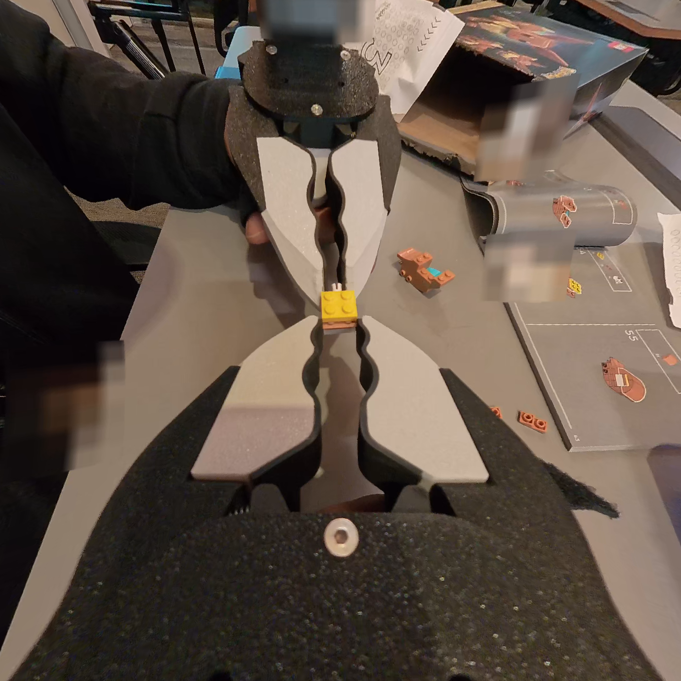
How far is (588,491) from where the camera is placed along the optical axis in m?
0.099

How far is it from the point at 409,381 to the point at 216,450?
2.25 inches

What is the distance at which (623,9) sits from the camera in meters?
1.577

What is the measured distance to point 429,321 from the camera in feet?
0.748

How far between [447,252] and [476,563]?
26.6 cm

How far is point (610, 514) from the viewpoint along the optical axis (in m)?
0.101

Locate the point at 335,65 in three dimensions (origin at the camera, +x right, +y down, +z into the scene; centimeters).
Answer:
(-0.3, -15.1, 15.7)

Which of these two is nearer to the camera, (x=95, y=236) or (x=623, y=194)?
(x=95, y=236)

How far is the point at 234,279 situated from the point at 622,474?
0.300 m

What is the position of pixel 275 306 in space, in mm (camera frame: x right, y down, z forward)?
(-51, -26, 225)

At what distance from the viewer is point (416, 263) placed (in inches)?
9.05

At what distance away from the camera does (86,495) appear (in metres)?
0.152

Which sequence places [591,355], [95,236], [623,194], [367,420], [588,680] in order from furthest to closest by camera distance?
[623,194]
[95,236]
[591,355]
[367,420]
[588,680]

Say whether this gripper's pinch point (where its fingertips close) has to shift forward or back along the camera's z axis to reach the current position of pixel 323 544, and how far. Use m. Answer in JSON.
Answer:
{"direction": "back", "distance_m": 0.095}

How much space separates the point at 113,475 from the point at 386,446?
17.0 cm

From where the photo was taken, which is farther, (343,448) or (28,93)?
(28,93)

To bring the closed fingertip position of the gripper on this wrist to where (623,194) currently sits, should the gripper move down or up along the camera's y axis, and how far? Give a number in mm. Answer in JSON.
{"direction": "up", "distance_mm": 125}

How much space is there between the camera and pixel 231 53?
19.03 inches

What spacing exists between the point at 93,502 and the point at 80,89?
0.317 m

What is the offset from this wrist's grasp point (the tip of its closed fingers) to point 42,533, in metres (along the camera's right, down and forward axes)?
(-0.162, 0.115, 0.011)

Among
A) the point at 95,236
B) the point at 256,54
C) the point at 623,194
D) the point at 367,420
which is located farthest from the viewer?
the point at 623,194

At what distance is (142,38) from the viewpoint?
2.503 metres

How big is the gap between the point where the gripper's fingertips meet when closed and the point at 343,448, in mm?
81

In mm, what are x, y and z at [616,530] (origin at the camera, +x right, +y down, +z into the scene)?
(157, 107, 162)

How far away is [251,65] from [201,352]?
0.168 meters

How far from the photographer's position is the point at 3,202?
0.165 m

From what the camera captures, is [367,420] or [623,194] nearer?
[367,420]
